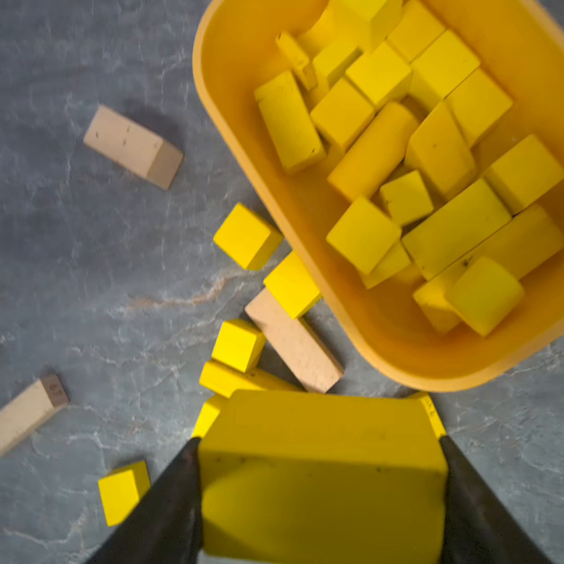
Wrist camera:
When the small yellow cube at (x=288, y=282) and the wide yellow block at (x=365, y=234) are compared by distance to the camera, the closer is the wide yellow block.
